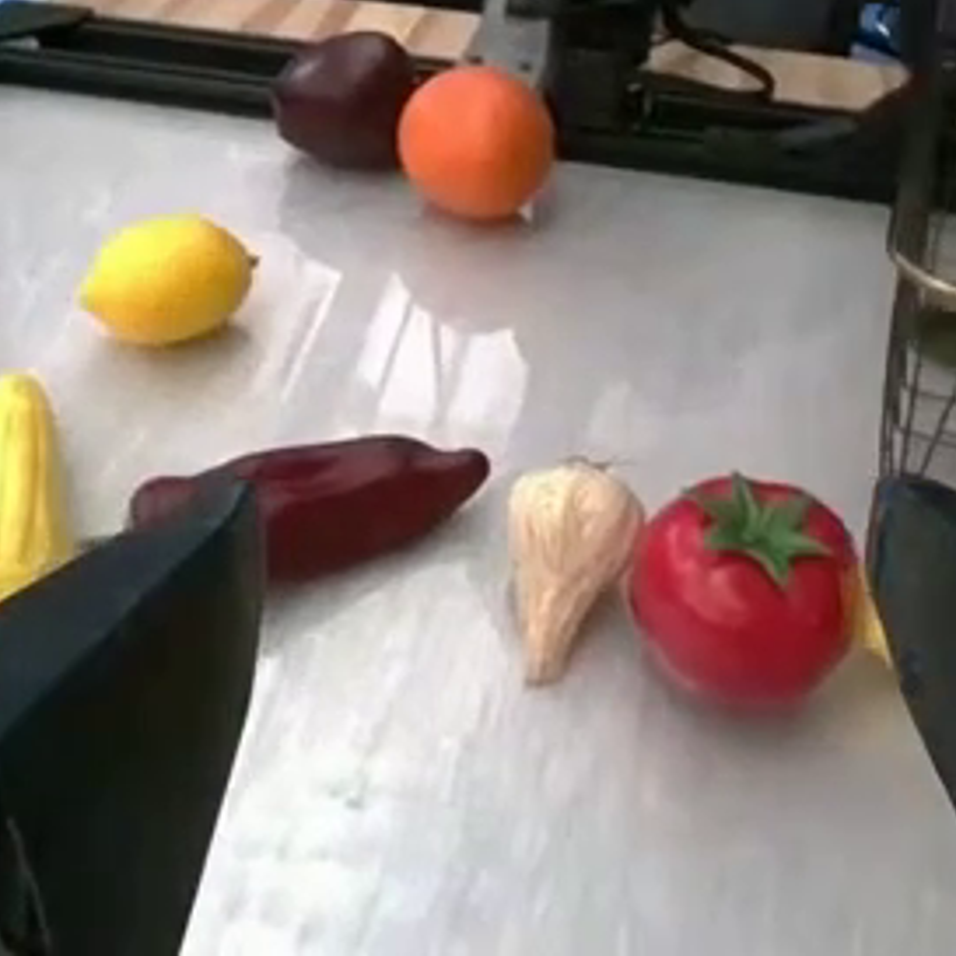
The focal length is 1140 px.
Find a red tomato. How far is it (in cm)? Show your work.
Position in the image: (744, 572)
Edge pixels: (744, 478), (744, 705)
Apparent span = 705 - 478 = 227 px
True span: about 6.6 cm
Distance from the camera = focal length * true span / apparent span = 1140 * 6.6 / 227 = 33.1 cm
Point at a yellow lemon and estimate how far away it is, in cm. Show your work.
Position in the image: (166, 278)
Edge pixels: (114, 333), (218, 229)
Apparent span = sqrt((218 - 114)^2 + (333 - 229)^2) = 147 px
True span: about 6.0 cm
Distance from the camera = focal length * true span / apparent span = 1140 * 6.0 / 147 = 46.5 cm
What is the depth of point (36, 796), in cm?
6.3
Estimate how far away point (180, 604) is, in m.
0.08
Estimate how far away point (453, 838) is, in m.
0.32
